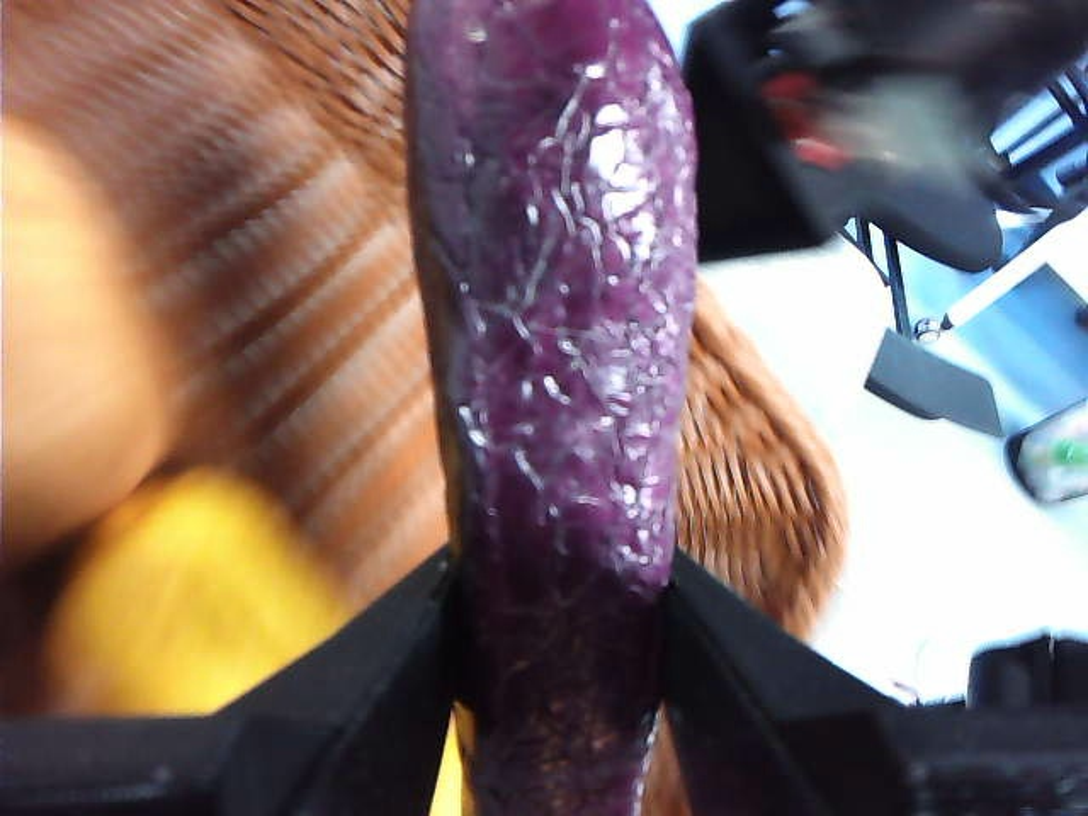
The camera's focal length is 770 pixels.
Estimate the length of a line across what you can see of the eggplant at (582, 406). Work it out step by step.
Actual size ≈ 3.2 cm
Edges: (436, 409), (682, 405)
Size in pixels = √((682 − 436)² + (409 − 405)²) = 246 px
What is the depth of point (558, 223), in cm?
8.7
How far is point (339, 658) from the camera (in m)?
0.090
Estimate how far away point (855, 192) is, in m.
0.191
